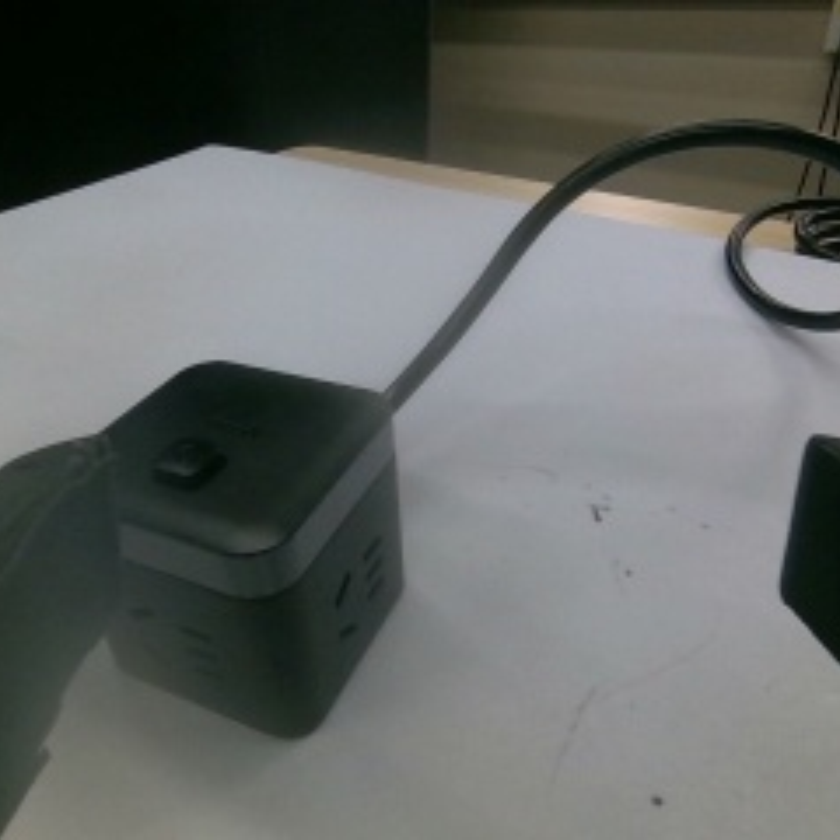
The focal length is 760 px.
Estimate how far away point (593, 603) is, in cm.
19.2
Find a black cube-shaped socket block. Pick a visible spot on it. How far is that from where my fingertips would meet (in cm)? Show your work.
Where the fingertips would meet: pixel (440, 463), depth ≈ 11.2 cm
Black cube-shaped socket block: pixel (253, 477), depth ≈ 15.1 cm
Ahead = object depth − fingertip depth = 15.1 − 11.2 = 3.9 cm
Right of the fingertips ≈ -3.4 cm
Down from the fingertips ≈ 0.5 cm
Straight-line distance = √(ahead² + right² + down²) = √(3.9² + (-3.4)² + 0.5²) = 5.2 cm
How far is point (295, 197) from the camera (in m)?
0.483
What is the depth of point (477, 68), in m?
1.465
